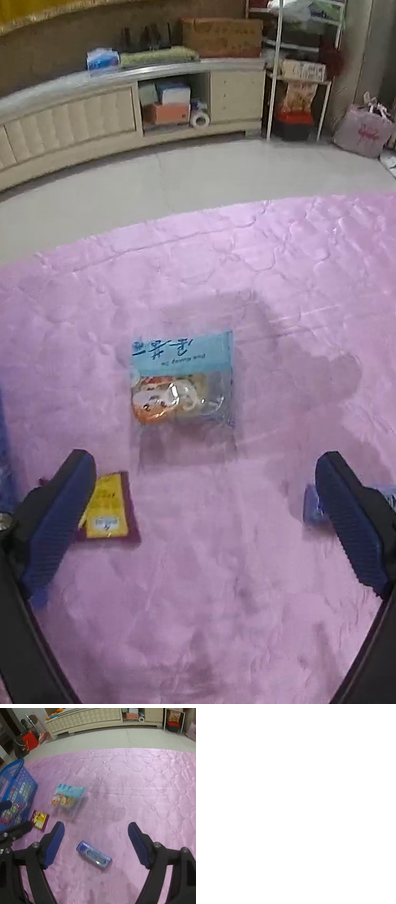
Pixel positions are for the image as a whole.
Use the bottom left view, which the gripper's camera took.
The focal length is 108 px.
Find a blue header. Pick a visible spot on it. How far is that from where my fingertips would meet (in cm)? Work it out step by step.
Where the fingertips would meet: pixel (97, 824), depth ~ 12.9 cm
Blue header: pixel (69, 797), depth ~ 27.4 cm
Ahead = object depth - fingertip depth = 27.4 - 12.9 = 14.5 cm
Right of the fingertips ~ -7.1 cm
Down from the fingertips ~ -3.1 cm
Total distance = sqrt(ahead**2 + right**2 + down**2) = sqrt(14.5**2 + (-7.1)**2 + (-3.1)**2) = 16.4 cm
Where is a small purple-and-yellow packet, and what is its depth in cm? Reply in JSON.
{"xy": [40, 820], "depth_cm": 29.1}
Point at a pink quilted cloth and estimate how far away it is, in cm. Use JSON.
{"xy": [157, 790], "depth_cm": 26.0}
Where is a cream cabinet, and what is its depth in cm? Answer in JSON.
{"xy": [95, 717], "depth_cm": 117.1}
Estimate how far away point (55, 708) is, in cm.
129.0
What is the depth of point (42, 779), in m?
0.395
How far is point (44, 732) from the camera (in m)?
1.667
